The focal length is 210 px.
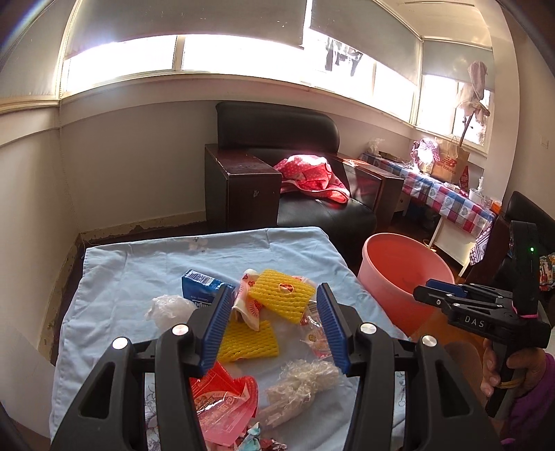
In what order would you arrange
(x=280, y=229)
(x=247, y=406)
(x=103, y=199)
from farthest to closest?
(x=103, y=199)
(x=280, y=229)
(x=247, y=406)

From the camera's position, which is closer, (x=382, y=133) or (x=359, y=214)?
(x=359, y=214)

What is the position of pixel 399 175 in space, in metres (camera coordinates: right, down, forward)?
(1.011, -0.492, 1.477)

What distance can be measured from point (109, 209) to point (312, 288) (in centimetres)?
136.7

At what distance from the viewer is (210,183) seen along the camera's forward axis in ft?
3.233

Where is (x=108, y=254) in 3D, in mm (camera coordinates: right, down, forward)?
(-326, 37, 323)

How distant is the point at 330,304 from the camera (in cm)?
9.7

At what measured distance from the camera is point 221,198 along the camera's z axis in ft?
2.472

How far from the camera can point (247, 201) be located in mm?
679

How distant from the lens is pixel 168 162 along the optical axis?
3.598ft

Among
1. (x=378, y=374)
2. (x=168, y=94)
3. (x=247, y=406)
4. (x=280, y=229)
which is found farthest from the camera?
(x=168, y=94)

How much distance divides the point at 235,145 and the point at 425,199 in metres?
1.386

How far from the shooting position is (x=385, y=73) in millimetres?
1401

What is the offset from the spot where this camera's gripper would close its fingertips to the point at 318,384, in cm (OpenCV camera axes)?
(4.6, 12.1, 5.0)

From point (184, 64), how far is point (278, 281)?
4.335 feet

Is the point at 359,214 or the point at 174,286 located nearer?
the point at 174,286

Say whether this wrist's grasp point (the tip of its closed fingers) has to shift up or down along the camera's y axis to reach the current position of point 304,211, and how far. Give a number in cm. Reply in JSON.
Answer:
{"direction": "up", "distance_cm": 13.4}

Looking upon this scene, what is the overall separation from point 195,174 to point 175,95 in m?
0.510

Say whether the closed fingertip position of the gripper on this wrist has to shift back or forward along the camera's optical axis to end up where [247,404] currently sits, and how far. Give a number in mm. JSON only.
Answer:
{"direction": "forward", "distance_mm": 23}

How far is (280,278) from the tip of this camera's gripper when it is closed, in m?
0.152

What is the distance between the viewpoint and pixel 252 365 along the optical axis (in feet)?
0.733

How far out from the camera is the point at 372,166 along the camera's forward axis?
1095mm

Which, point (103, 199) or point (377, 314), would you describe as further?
point (103, 199)

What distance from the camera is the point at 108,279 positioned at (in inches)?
11.40

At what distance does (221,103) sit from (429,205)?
1570 millimetres

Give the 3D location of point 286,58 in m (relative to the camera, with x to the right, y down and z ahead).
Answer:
(0.077, -1.195, 1.074)

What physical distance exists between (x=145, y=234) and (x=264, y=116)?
3.422 feet
